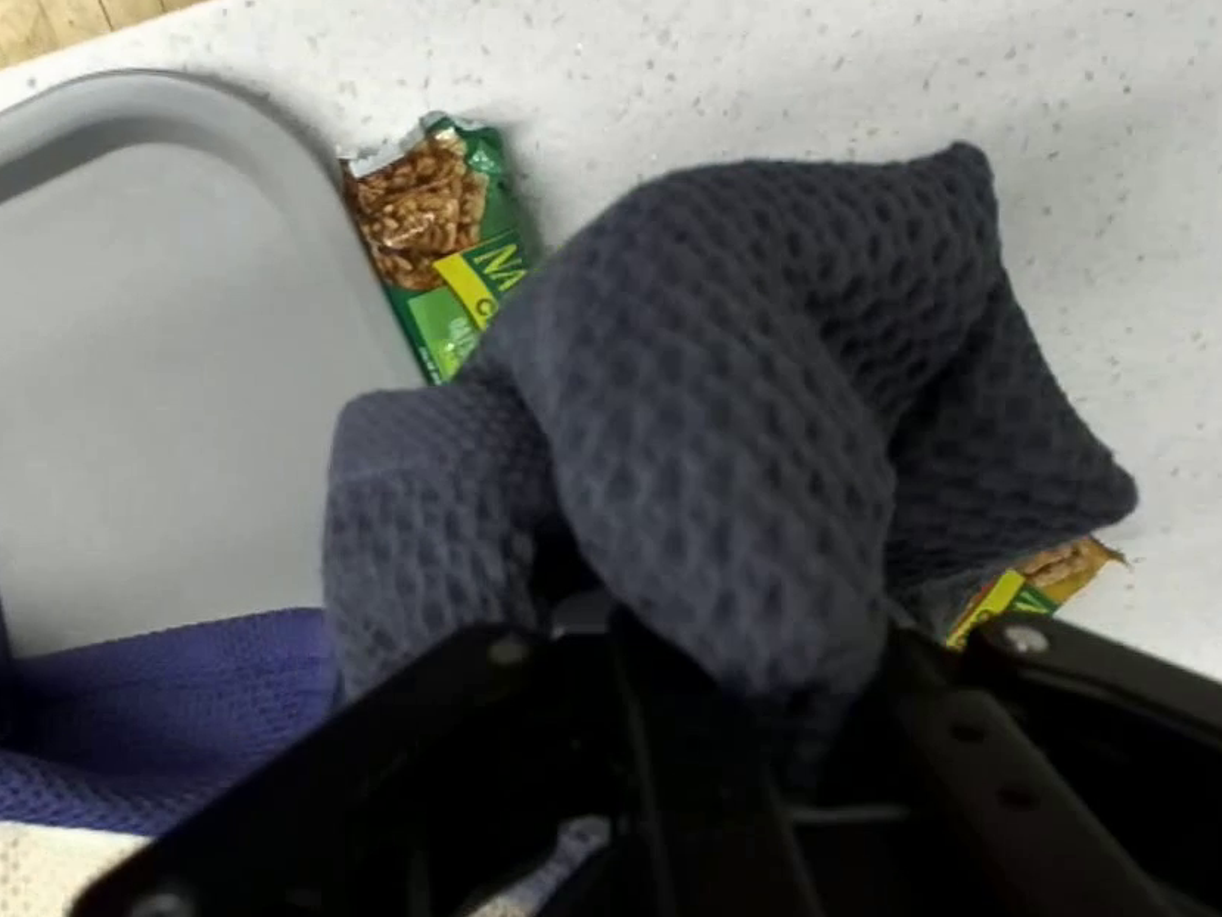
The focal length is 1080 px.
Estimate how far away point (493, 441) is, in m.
0.14
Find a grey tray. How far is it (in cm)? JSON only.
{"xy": [96, 267], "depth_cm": 31.3}
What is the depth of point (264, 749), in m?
0.34
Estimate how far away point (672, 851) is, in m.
0.08
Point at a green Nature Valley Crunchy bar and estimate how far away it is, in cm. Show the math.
Pixel: (431, 201)
Opposite edges: (377, 273), (520, 213)
Size in pixels = √((520 − 377)² + (273 − 213)²) = 155 px
Real size ≈ 4.2 cm
Depth = focal length × real size ÷ size in pixels = 1080 × 4.2 ÷ 155 = 29.3 cm
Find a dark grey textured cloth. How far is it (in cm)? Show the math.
Pixel: (752, 392)
Opposite edges: (581, 232), (806, 730)
Size in pixels = √((806 − 581)² + (730 − 232)²) = 546 px
Real size ≈ 6.2 cm
Depth = focal length × real size ÷ size in pixels = 1080 × 6.2 ÷ 546 = 12.3 cm
